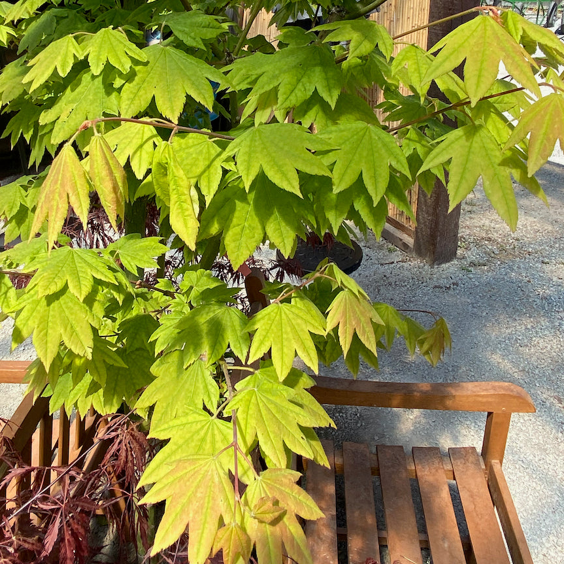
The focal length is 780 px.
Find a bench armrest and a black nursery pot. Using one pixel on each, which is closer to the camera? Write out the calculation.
Bench armrest: at (424, 396), depth ≈ 178.3 cm
Black nursery pot: at (330, 251), depth ≈ 318.6 cm
Depths: 178.3 < 318.6
Closer: bench armrest
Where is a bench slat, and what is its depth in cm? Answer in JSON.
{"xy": [360, 514], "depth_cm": 188.1}
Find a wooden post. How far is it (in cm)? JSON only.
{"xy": [447, 2], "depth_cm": 282.4}
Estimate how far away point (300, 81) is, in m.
1.360
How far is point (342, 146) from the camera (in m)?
1.330
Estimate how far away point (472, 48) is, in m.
1.242
